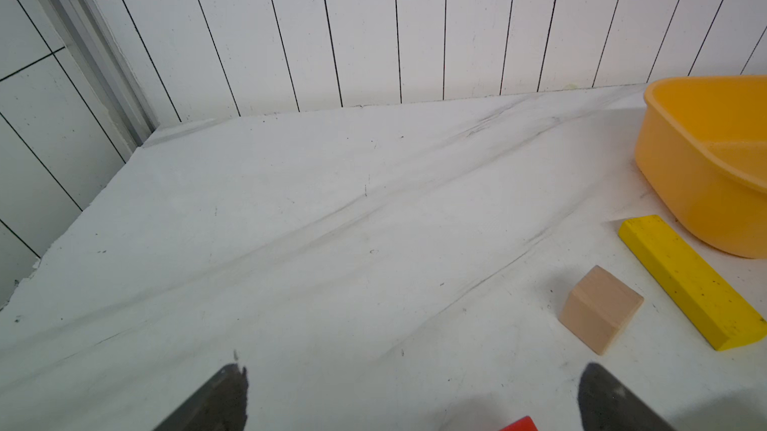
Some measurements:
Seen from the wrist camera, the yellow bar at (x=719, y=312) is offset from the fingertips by 18.7 cm to the right.
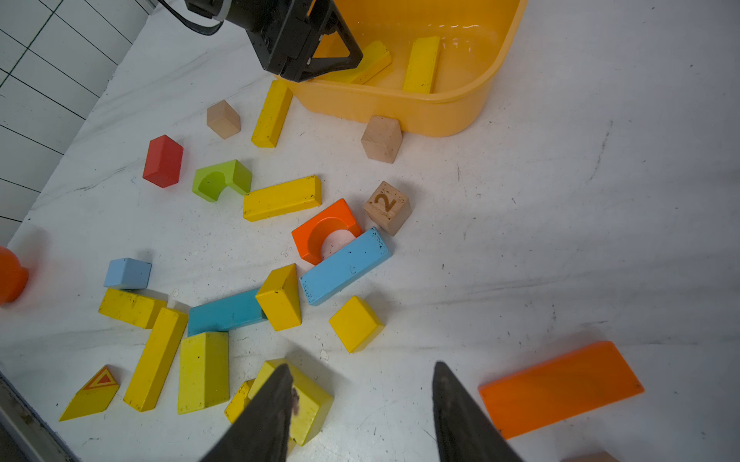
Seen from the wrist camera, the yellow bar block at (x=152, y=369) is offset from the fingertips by 21.3 cm to the left.
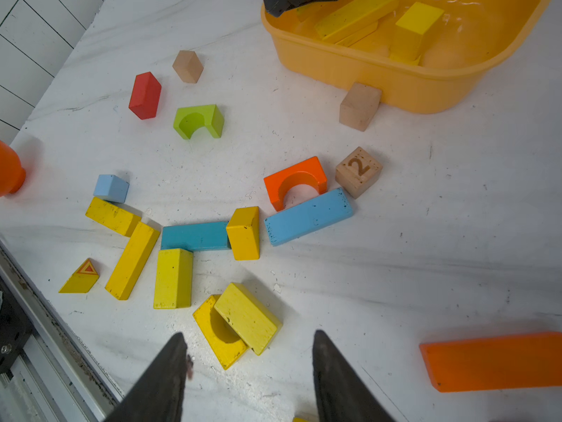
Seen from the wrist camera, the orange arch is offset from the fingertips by 5.8 cm to the right.
